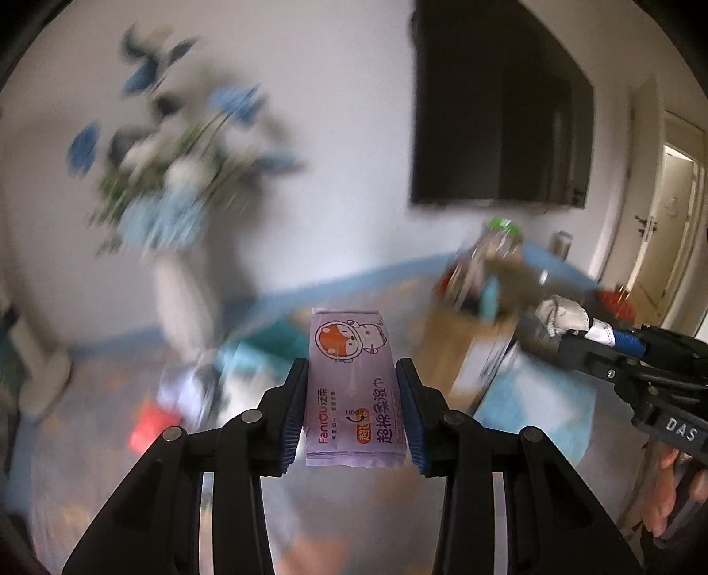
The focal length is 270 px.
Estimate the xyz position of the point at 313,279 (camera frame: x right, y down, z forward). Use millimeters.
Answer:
(-68, -30, 491)

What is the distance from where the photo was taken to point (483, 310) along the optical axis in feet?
0.68

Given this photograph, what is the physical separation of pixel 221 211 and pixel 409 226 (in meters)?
0.35

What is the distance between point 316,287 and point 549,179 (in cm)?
68.8

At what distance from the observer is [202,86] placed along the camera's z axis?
241 mm

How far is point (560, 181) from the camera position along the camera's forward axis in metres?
0.59

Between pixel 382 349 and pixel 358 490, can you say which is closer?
pixel 382 349

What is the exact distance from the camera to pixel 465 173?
0.41m

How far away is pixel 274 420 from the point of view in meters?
0.07

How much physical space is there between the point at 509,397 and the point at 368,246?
371mm

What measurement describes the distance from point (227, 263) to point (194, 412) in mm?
242

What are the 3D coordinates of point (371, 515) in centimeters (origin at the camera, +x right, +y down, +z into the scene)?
(1.7, 18.6, 17.5)

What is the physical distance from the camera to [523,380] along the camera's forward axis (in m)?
0.22

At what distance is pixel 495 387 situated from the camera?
0.23m

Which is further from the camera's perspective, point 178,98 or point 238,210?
point 238,210

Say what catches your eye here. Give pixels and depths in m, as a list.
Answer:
- black TV (500, 111): 0.368 m
- table (336, 522): 0.169 m

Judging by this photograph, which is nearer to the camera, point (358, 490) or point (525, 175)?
point (358, 490)

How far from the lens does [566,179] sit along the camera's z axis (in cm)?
61.4
